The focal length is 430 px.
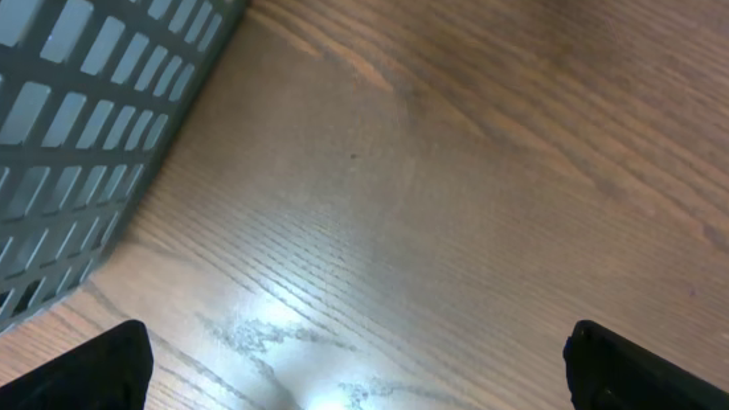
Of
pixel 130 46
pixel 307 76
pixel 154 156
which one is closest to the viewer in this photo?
pixel 130 46

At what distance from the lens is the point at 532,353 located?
321 millimetres

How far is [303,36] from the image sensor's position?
0.316 m

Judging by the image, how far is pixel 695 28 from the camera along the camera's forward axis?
303 millimetres

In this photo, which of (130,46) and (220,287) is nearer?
(130,46)

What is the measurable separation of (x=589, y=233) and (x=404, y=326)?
0.494 feet

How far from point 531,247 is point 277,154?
200 mm

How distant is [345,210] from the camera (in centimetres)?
32.2

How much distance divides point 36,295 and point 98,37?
15.9 cm

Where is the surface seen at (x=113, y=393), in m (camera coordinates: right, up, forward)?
(-0.048, -0.036, 0.081)

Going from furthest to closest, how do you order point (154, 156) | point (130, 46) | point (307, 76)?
point (307, 76)
point (154, 156)
point (130, 46)

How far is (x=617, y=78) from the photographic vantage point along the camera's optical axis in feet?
1.008

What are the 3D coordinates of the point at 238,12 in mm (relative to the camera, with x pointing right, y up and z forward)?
(-89, 137, 298)

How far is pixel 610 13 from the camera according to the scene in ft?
1.001

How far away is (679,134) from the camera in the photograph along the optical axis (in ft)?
1.008

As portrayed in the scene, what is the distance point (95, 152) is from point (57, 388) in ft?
0.602

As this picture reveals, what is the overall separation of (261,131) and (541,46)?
0.214 m

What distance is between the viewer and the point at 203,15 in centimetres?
24.6

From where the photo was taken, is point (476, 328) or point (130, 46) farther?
point (476, 328)

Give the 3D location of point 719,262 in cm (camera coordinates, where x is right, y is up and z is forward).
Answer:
(25.3, -4.1, 31.1)

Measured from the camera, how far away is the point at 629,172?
310mm

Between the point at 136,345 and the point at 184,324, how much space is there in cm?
26.6
